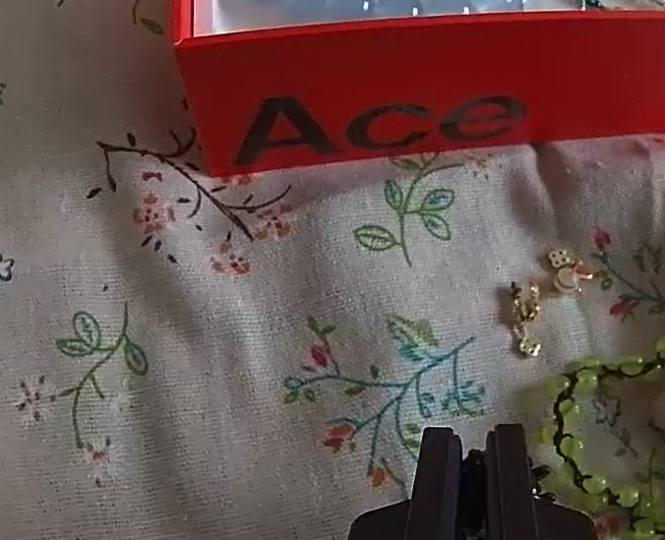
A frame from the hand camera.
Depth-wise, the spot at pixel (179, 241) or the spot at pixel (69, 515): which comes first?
spot at pixel (69, 515)
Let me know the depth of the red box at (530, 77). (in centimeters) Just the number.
15.5
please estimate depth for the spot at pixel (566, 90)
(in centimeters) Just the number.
16.2
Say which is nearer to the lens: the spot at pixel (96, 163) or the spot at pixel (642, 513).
spot at pixel (642, 513)
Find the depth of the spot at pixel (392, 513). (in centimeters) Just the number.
10.3
